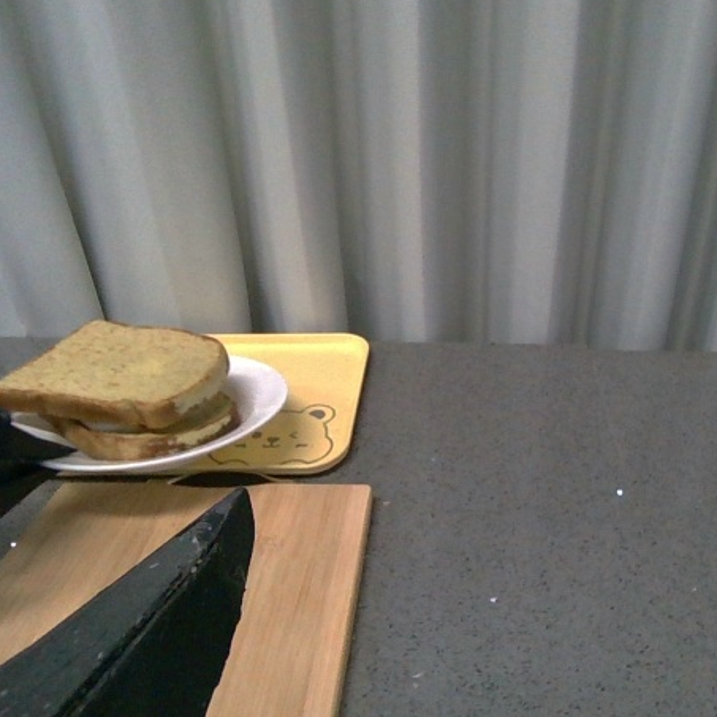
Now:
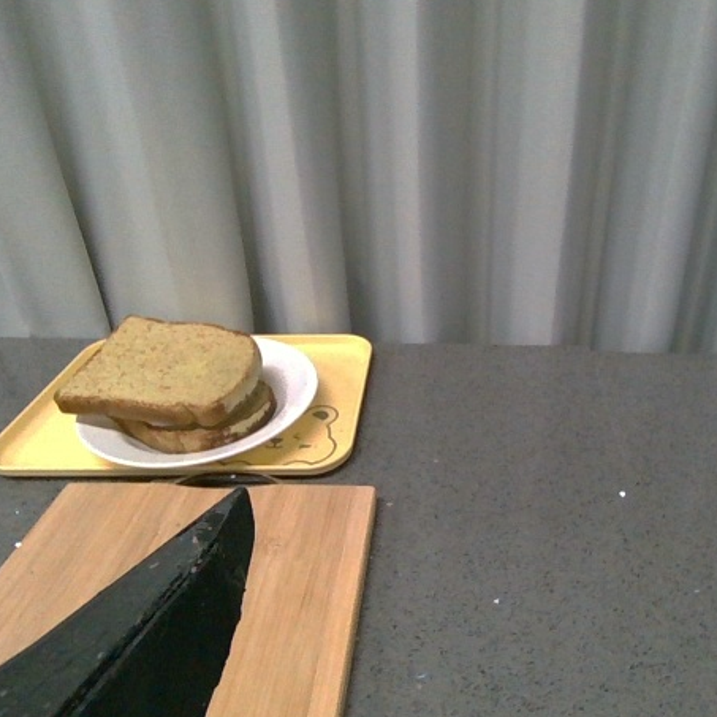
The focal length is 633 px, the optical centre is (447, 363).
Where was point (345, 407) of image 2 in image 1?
[342, 406]
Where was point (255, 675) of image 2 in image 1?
[250, 674]
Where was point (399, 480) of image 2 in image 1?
[396, 479]
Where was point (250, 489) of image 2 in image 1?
[249, 489]
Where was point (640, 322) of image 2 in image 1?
[637, 320]
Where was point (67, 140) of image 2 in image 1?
[63, 139]
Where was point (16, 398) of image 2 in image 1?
hidden
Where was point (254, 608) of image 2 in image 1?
[249, 608]
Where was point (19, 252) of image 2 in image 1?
[16, 252]
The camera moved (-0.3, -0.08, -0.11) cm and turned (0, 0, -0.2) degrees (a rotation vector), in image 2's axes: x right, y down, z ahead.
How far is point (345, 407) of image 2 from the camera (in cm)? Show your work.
Match in image 1: (342, 406)
Lens distortion: small
Corrected for the turn = (342, 406) rotated by (0, 0, 0.2) degrees = (342, 406)
Disparity in x = 342 - 345 = -3 px, too small to triangulate
Depth ≈ 60.5 cm
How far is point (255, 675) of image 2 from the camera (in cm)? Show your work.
Match in image 1: (250, 674)
Lens distortion: small
Corrected for the turn = (250, 674) rotated by (0, 0, 0.2) degrees = (249, 673)
Disparity in x = 249 - 255 = -6 px, too small to triangulate
Depth ≈ 34.9 cm
